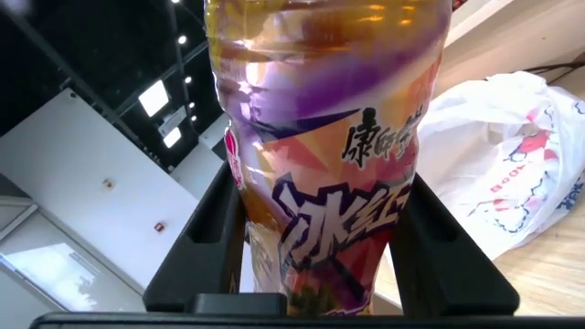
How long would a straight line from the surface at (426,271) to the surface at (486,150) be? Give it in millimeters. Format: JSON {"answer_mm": 537}
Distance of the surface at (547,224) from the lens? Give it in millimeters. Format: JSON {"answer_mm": 320}
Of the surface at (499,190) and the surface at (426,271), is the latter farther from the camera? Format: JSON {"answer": false}
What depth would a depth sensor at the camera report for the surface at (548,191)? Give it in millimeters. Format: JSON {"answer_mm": 307}
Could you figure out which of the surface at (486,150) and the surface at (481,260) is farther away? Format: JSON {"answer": "surface at (486,150)"}
